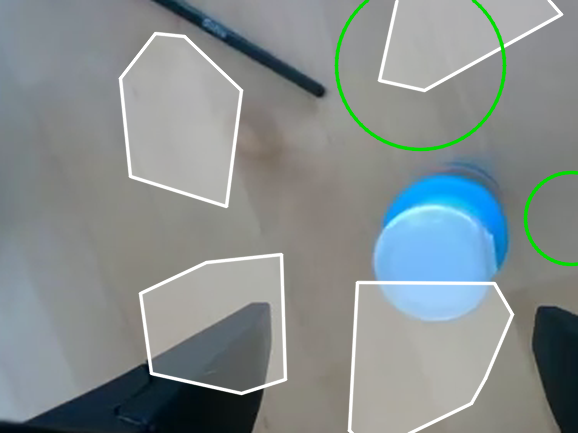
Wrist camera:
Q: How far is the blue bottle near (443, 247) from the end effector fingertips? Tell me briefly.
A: Estimated at 0.020 m.
